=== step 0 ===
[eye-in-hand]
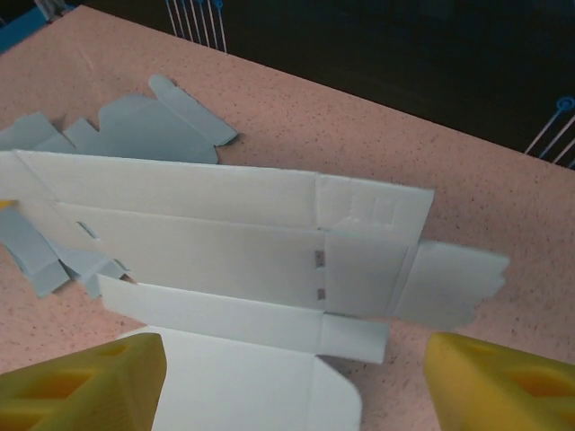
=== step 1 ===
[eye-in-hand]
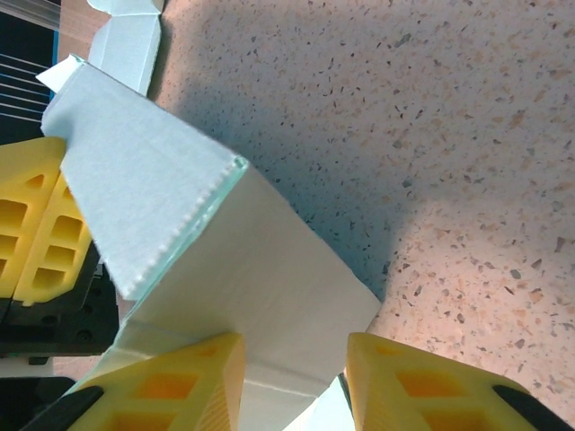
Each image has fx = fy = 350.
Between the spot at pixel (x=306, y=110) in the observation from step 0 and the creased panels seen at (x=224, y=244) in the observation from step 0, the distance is 38.8 cm.
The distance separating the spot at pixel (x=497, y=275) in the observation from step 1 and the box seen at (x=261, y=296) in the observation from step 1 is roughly 8.2 cm.
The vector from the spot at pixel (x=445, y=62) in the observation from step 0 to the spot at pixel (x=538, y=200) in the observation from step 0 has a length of 21.3 cm.
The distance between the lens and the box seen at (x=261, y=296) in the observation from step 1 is 9.4 cm.
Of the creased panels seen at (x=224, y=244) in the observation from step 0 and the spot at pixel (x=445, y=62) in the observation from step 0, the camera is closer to the creased panels seen at (x=224, y=244) in the observation from step 0.
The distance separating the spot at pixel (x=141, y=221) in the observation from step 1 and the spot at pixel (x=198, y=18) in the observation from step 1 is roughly 24.8 cm.
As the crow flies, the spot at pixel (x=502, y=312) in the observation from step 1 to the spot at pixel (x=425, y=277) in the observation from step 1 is 2.8 cm.
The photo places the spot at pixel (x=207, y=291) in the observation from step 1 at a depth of 8.1 cm.
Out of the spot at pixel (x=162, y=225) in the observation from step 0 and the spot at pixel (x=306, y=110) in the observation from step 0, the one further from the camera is the spot at pixel (x=306, y=110) in the observation from step 0.
